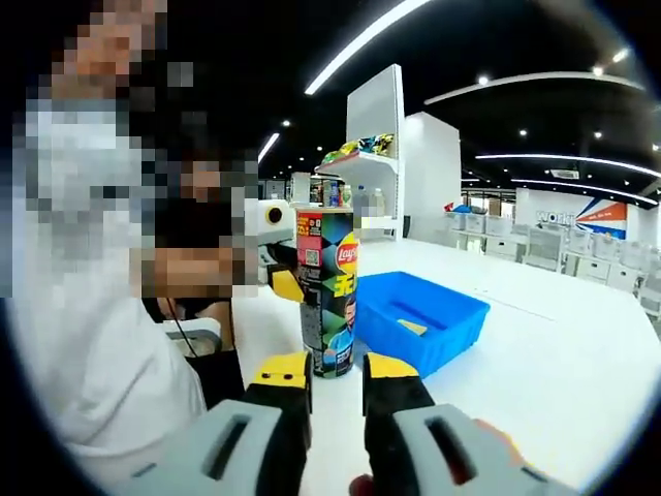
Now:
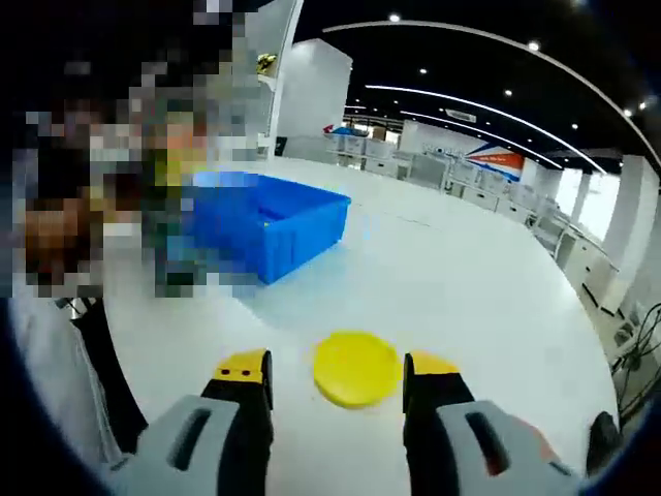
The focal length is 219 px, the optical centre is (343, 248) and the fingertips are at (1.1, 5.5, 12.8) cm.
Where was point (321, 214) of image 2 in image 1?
[465, 323]
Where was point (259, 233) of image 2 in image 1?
[416, 344]
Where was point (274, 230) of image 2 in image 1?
[429, 344]
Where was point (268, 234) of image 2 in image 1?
[423, 346]
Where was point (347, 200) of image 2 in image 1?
[487, 307]
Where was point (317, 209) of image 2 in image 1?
[461, 317]
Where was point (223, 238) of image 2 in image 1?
[375, 337]
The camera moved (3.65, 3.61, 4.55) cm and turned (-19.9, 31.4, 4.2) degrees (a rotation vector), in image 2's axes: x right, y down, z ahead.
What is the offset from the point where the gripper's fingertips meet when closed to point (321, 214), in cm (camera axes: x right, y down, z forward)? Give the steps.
In image 1: (465, 323)
Lens distortion: too large to triangulate
Depth ≈ 26.3 cm
Right of the camera = (x - centre x) · depth / focal length = (321 - 343) · 26.3 / 219 = -2.6 cm
Down from the camera = (y - centre y) · depth / focal length = (214 - 248) · 26.3 / 219 = -4.1 cm
From the fingertips = (right, down, depth) - fingertips = (-2.6, -4.1, 26.3) - (1.1, 5.5, 12.8) = (-3.7, -9.6, 13.5) cm
If I closed now, would that point be between the fingertips? no
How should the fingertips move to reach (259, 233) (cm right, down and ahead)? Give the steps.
In image 1: (416, 344)
Lens distortion: too large to triangulate
Depth ≈ 19.7 cm
Right of the camera ≈ -7.9 cm
Down from the camera ≈ -1.5 cm
From the fingertips = (right, down, depth) - fingertips = (-7.9, -1.5, 19.7) - (1.1, 5.5, 12.8) = (-9.0, -7.0, 6.9) cm
If I closed now, would that point be between the fingertips? no
